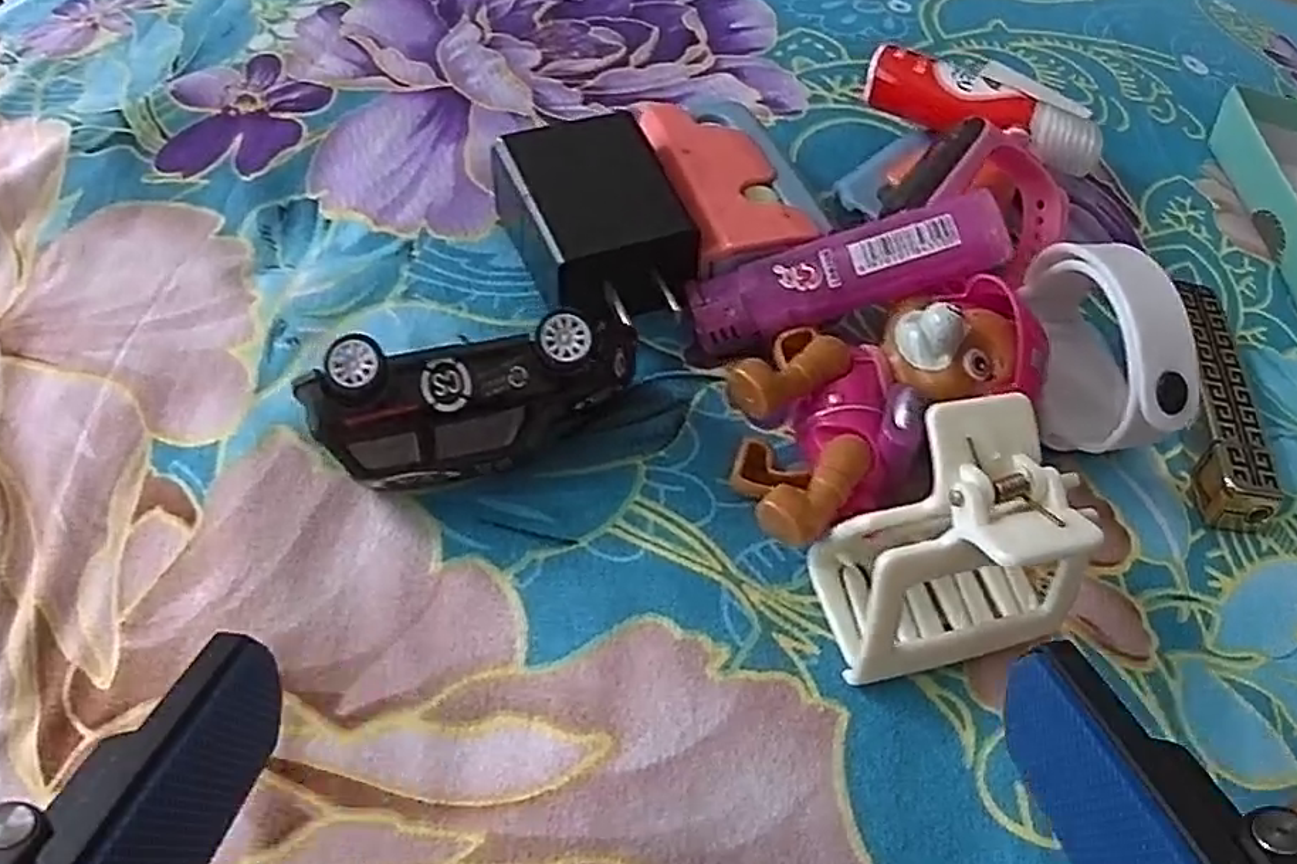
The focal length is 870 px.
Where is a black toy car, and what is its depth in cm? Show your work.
Pixel: (443, 413)
Endpoints: (309, 418), (629, 383)
Size in the image = √((629 - 309)² + (418 - 383)²) = 322 px
Real size ≈ 6.7 cm
Distance from the camera = focal length · real size / size in the image = 870 · 6.7 / 322 = 18.1 cm
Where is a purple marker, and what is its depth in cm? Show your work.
Pixel: (931, 247)
Endpoints: (693, 325), (1006, 227)
Size in the image = √((1006 - 693)² + (325 - 227)²) = 328 px
Real size ≈ 8.0 cm
Distance from the camera = focal length · real size / size in the image = 870 · 8.0 / 328 = 21.2 cm
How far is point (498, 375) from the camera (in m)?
0.17
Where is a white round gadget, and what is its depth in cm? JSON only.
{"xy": [1097, 406], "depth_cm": 19.7}
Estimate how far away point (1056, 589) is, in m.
0.16
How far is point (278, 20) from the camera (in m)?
0.32
